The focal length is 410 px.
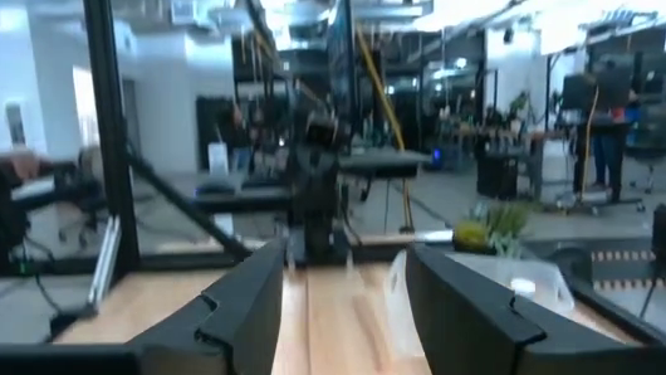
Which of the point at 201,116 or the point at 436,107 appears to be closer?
the point at 201,116

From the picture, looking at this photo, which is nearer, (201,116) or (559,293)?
(559,293)

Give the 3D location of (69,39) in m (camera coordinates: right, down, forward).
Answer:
(-2.933, -1.645, 4.380)

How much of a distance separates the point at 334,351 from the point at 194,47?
5082 mm

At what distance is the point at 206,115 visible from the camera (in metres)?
4.889

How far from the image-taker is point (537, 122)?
505.5 centimetres

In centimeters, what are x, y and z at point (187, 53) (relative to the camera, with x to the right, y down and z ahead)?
(-177.0, -162.8, 488.6)

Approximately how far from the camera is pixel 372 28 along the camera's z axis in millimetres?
5279

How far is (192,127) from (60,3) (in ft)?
6.247

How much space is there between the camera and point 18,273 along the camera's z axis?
0.736 m

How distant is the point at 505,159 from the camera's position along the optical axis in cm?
490.9

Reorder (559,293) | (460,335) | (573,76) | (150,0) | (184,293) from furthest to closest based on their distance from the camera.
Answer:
1. (150,0)
2. (573,76)
3. (184,293)
4. (559,293)
5. (460,335)

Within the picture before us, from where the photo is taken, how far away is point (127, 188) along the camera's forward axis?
712mm

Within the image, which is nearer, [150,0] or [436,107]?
[150,0]

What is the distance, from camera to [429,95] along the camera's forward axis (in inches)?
215.61

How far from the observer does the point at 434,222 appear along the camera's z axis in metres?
4.130

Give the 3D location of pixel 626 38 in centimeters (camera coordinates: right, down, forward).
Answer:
(320.5, -163.1, 464.8)

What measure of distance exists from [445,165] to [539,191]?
1229 millimetres

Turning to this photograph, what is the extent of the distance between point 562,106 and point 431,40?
1.801m

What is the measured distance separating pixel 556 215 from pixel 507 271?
4277 mm

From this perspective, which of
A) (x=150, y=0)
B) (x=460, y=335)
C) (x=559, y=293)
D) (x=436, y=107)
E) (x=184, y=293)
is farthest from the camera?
(x=436, y=107)

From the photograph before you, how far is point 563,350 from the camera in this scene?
2.26 inches

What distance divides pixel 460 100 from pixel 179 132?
3.628m
